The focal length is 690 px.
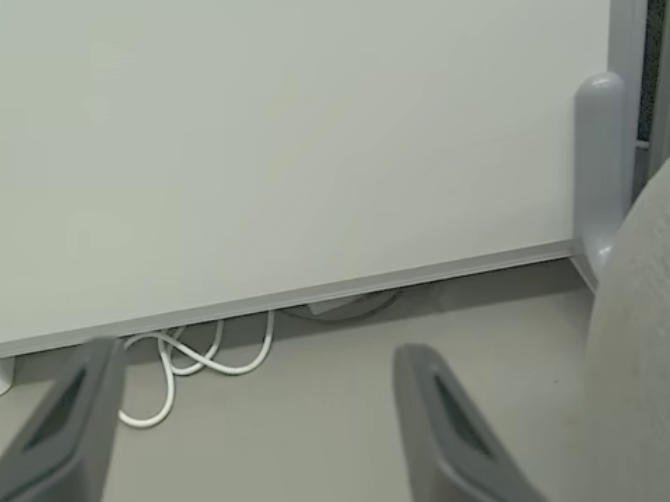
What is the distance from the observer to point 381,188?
646mm

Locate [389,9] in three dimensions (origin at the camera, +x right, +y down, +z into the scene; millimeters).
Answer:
(40, -187, 562)

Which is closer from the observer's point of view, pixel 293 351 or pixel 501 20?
pixel 501 20

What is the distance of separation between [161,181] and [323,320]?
25.8 cm

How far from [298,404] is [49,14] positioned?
41.5 centimetres

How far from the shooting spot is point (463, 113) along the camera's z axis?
2.010 feet

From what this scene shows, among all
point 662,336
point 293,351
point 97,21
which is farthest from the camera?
point 293,351

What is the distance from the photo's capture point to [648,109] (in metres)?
0.64

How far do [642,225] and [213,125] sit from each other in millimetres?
377

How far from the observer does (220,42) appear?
0.56 metres

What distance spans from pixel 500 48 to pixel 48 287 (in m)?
0.48

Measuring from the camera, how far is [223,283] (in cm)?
69.2

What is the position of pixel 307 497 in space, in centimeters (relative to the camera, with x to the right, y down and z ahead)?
(-2.5, 21.7, 58.2)

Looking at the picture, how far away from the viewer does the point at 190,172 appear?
2.046ft

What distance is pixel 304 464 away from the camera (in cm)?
61.2

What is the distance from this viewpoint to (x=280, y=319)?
31.31 inches

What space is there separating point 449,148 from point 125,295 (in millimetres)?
351

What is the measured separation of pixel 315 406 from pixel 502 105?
0.33 metres

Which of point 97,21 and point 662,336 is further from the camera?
point 97,21

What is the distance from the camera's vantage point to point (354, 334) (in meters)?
0.75

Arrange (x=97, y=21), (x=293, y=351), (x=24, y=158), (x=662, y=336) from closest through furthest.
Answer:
(x=662, y=336), (x=97, y=21), (x=24, y=158), (x=293, y=351)

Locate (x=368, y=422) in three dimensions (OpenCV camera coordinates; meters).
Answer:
(0.030, 0.165, 0.645)
